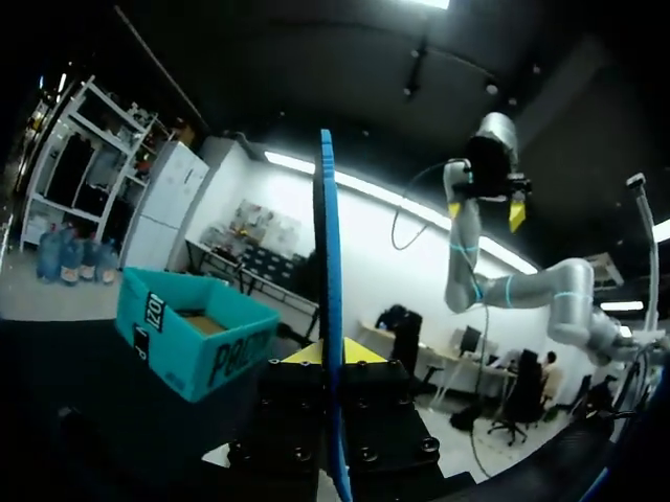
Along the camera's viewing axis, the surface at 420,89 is 1.81 m out.
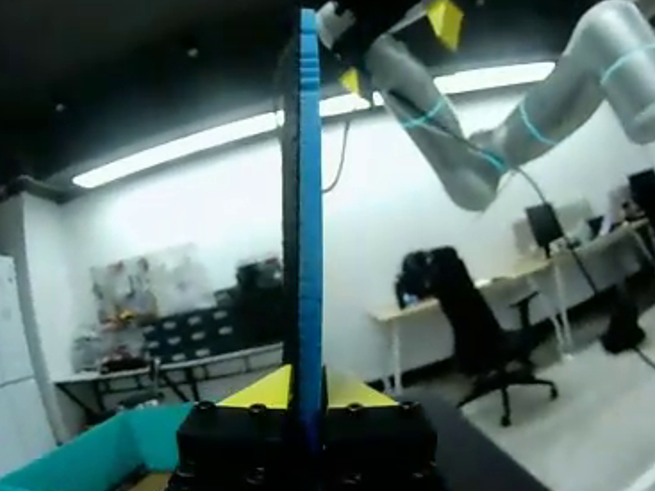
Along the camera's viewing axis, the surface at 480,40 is 3.12 m out.
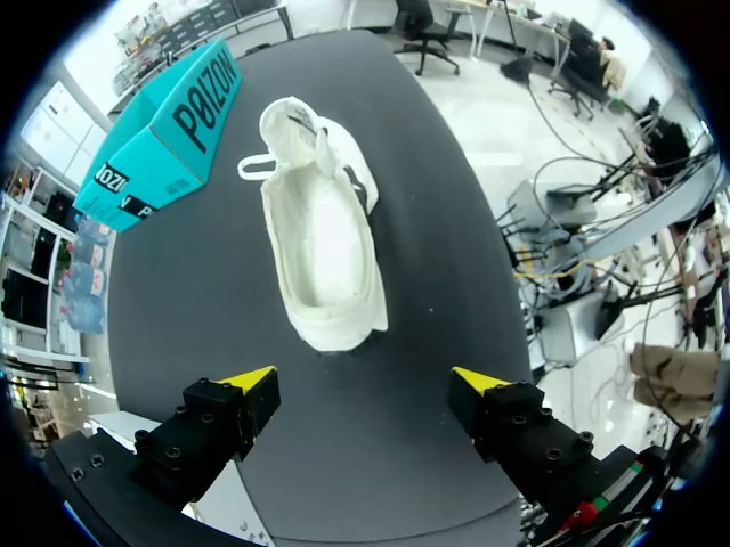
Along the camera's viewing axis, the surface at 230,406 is 0.06 m out.
